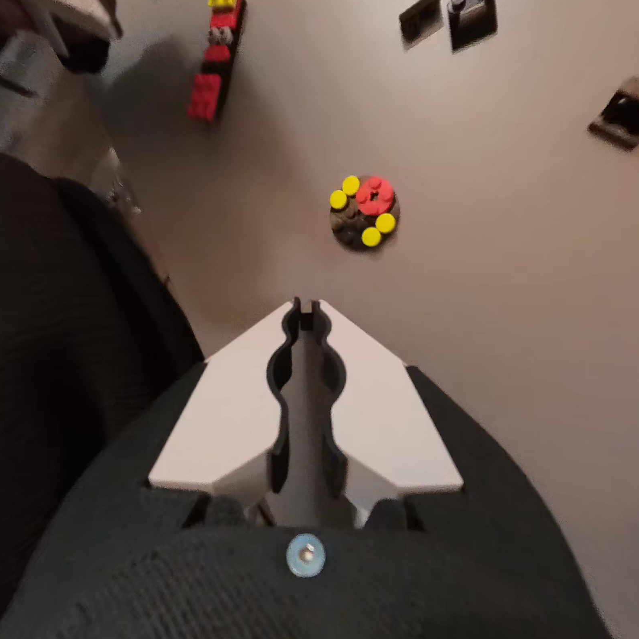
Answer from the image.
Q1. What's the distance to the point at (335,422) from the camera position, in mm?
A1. Roughly 76 mm

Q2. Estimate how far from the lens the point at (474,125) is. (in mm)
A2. Roughly 135 mm

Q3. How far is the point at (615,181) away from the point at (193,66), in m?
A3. Roughly 0.215 m

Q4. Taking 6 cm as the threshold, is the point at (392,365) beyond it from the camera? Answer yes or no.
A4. Yes

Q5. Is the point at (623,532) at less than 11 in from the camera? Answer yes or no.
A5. Yes

